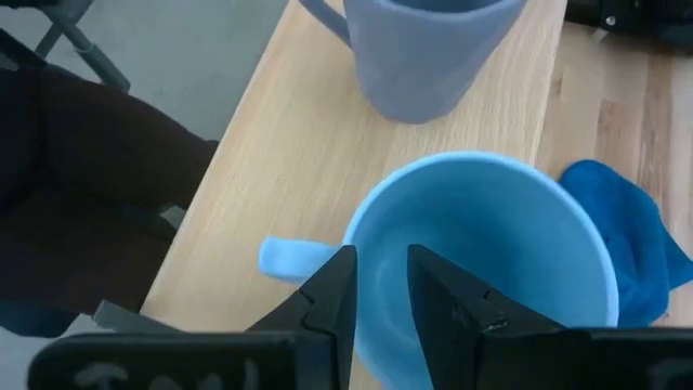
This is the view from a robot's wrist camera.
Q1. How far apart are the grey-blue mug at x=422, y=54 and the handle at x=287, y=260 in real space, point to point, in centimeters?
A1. Approx. 10.8 cm.

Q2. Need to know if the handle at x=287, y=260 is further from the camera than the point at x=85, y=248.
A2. No.

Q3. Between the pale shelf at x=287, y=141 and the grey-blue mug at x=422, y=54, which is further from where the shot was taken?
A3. The pale shelf.

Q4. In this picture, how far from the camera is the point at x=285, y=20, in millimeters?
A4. Approx. 257 mm.

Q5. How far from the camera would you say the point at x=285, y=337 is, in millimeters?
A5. Approx. 35 mm.

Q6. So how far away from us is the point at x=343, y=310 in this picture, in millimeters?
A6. Approx. 70 mm.

